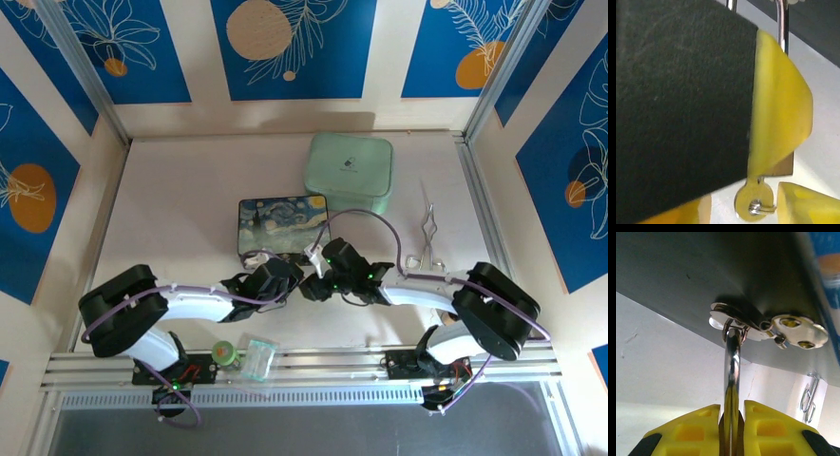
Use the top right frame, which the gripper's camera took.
[INFO] offset from gripper axis to the key at pixel (752, 199): 0.3 cm to the right, 0.0 cm down
